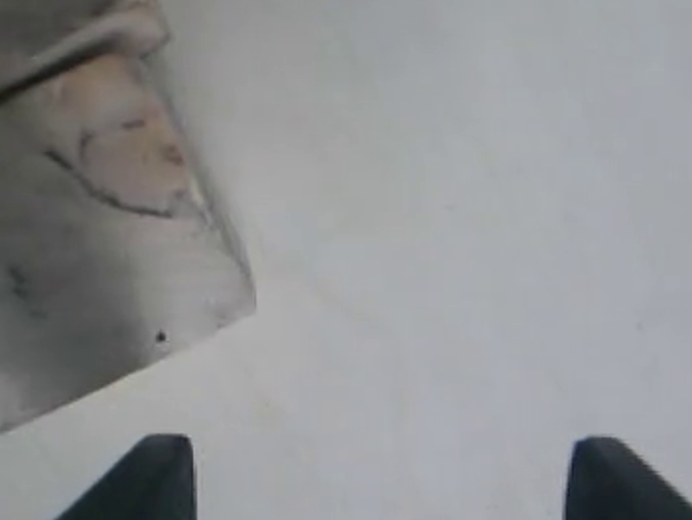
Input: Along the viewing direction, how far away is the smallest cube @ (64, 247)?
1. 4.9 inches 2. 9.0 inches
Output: 1. 4.9 inches
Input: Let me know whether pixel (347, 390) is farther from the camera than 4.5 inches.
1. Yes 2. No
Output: 1. Yes
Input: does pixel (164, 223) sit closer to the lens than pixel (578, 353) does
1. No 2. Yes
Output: 2. Yes
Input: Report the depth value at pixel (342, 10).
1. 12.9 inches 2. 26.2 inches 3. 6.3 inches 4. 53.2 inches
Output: 3. 6.3 inches
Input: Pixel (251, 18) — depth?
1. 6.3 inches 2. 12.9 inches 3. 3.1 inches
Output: 1. 6.3 inches
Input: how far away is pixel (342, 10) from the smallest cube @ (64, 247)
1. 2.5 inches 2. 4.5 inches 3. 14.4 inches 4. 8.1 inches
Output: 1. 2.5 inches
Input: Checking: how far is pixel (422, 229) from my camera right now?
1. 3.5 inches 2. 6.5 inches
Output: 2. 6.5 inches
